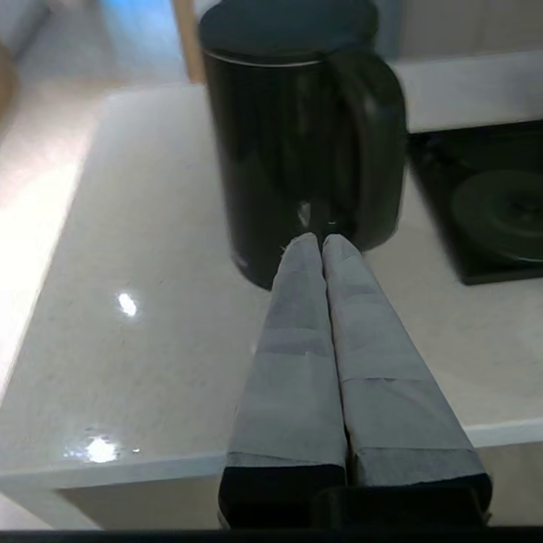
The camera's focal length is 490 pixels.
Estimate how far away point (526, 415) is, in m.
0.371
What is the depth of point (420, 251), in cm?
49.3
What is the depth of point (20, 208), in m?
2.228
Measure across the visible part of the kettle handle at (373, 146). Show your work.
Physical span ≈ 13.1 cm
Opposite edges: (361, 48), (386, 239)
Span in pixels = √((386 - 361)² + (239 - 48)²) = 193 px
